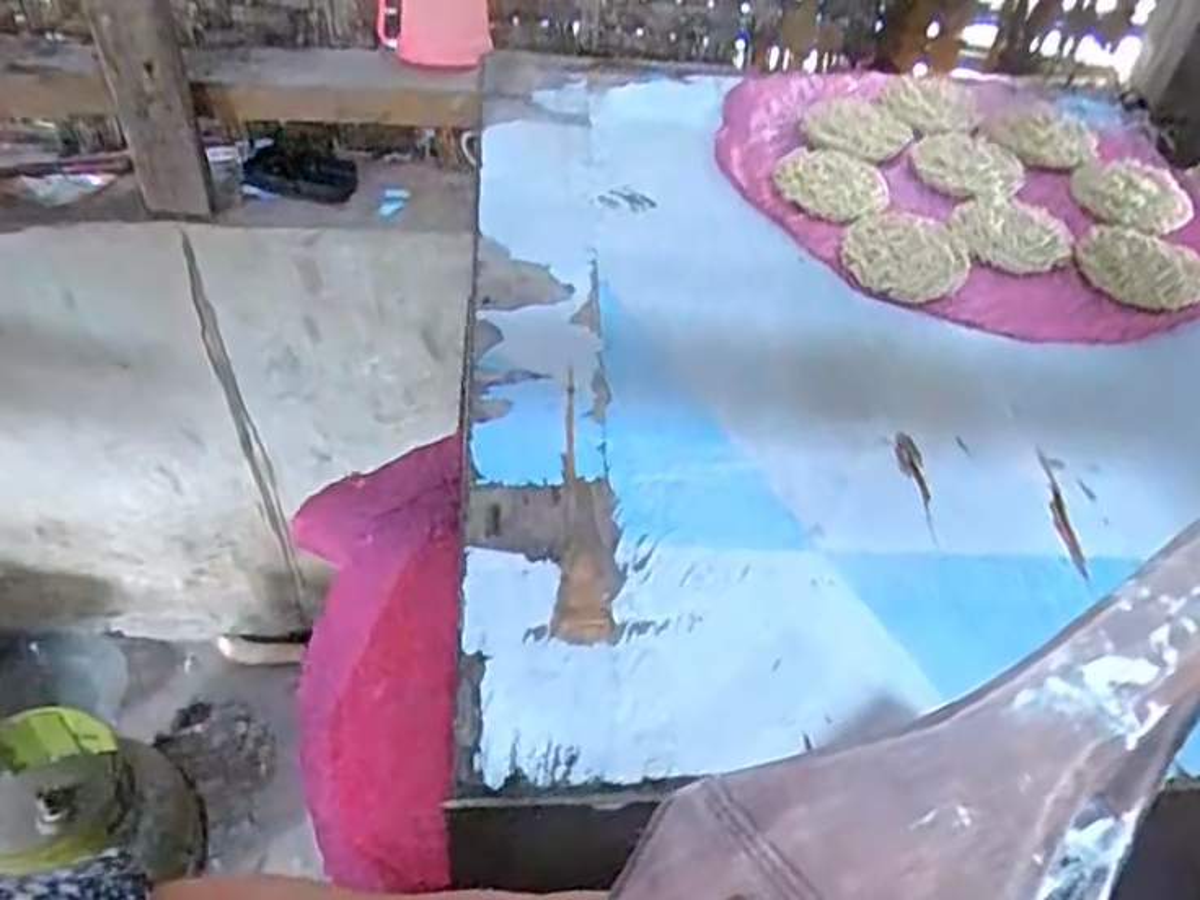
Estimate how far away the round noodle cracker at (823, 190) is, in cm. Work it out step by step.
Opposite edges: (775, 164), (888, 204)
Actual size ≈ 8.3 cm
Size in the image = √((888 − 775)² + (204 − 164)²) = 120 px
Focal length ≈ 960 px
Distance = focal length × actual size ÷ size in the image = 960 × 8.3 ÷ 120 = 66.4 cm
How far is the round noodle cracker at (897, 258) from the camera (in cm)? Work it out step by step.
Opposite edges: (839, 258), (969, 258)
Actual size ≈ 8.4 cm
Size in the image = 969 − 839 = 130 px
Distance = focal length × actual size ÷ size in the image = 960 × 8.4 ÷ 130 = 62.0 cm
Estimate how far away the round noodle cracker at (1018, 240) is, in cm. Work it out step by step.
Opposite edges: (952, 212), (1070, 259)
Actual size ≈ 8.4 cm
Size in the image = √((1070 − 952)² + (259 − 212)²) = 127 px
Distance = focal length × actual size ÷ size in the image = 960 × 8.4 ÷ 127 = 63.5 cm
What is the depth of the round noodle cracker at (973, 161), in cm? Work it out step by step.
Opposite edges: (909, 165), (1023, 165)
Actual size ≈ 8.2 cm
Size in the image = 1023 − 909 = 114 px
Distance = focal length × actual size ÷ size in the image = 960 × 8.2 ÷ 114 = 69.1 cm
